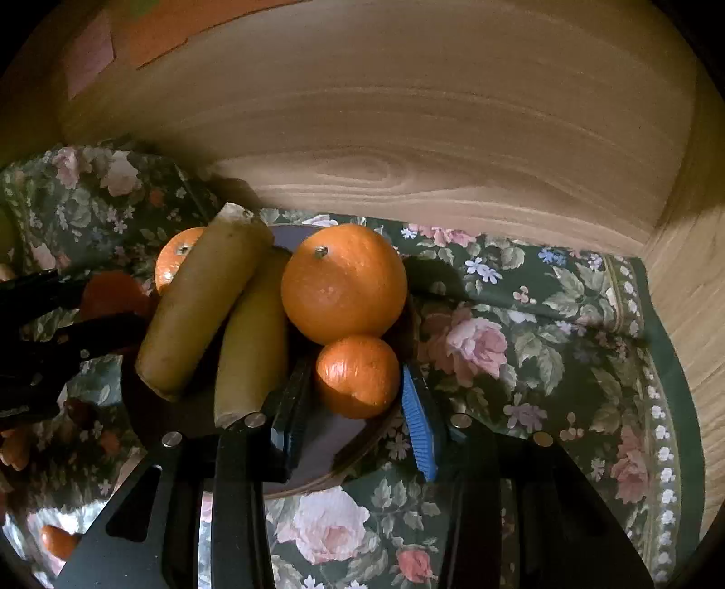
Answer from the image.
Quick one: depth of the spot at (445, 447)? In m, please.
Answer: 0.068 m
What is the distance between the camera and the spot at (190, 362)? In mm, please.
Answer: 124 mm
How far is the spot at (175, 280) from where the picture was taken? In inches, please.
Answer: 4.7 in
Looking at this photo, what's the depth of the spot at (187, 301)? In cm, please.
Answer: 11.7 cm
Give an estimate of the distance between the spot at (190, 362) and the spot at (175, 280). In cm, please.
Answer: 4.2 cm
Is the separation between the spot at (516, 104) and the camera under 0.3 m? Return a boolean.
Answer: True
